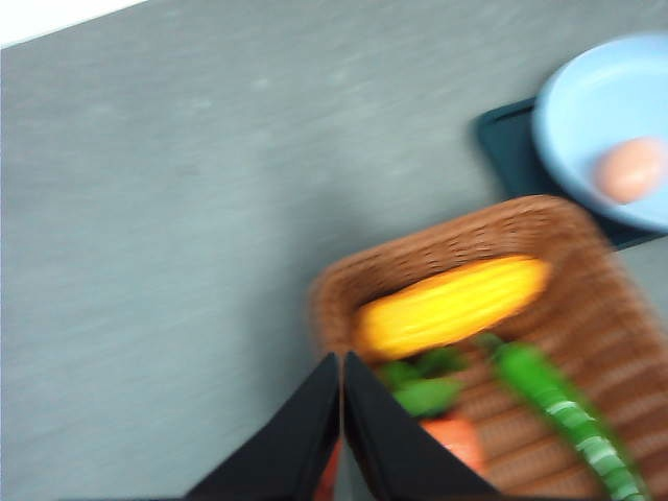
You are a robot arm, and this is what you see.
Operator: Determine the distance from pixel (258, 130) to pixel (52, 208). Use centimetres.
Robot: About 21.4 centimetres.
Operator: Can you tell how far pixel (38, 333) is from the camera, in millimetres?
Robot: About 404 millimetres.
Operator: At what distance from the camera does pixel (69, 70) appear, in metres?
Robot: About 0.564 metres.
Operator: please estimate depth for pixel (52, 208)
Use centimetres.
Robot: About 46.7 centimetres.
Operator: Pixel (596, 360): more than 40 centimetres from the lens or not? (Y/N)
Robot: N.
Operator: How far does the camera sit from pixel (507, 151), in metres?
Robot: About 0.444 metres.
